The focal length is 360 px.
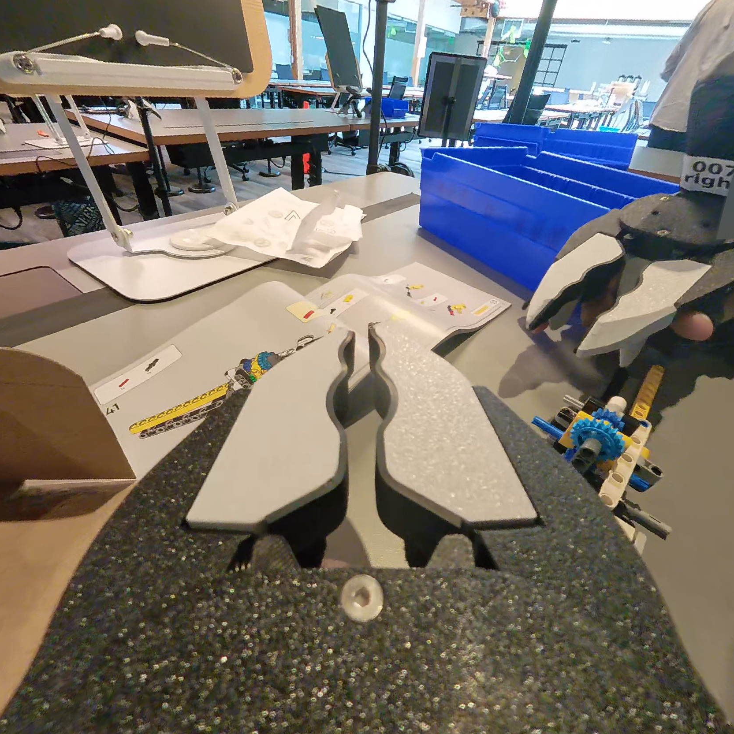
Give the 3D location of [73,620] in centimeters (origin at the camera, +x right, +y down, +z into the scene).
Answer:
(-4.2, 3.6, 5.2)

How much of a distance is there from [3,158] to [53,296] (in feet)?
4.269

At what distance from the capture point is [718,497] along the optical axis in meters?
0.210

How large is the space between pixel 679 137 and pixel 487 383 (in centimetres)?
147.0

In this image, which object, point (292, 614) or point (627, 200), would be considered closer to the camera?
point (292, 614)

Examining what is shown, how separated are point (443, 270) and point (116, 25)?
14.95 inches

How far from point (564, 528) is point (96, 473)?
8.09 inches

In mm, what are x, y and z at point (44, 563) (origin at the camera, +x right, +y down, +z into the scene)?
(-137, 83, 154)

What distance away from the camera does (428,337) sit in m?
0.278

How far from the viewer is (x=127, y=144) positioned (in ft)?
4.573

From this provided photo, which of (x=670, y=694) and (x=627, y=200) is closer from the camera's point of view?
(x=670, y=694)

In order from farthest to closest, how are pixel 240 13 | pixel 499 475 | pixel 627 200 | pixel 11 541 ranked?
pixel 627 200
pixel 240 13
pixel 11 541
pixel 499 475

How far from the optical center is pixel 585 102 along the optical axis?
486.4 centimetres

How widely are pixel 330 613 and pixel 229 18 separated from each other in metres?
0.543

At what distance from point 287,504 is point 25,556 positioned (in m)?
0.169

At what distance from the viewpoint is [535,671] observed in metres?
0.044

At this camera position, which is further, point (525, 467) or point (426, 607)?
point (525, 467)

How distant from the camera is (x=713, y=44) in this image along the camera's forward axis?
1.012 m

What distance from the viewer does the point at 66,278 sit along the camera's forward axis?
13.21 inches

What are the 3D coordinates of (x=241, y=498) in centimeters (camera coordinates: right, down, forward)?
(-2.4, 2.5, 6.8)

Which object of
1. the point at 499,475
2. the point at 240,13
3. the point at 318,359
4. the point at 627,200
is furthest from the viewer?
the point at 627,200

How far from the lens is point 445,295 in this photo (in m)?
0.368

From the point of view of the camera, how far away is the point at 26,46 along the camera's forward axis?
267 millimetres
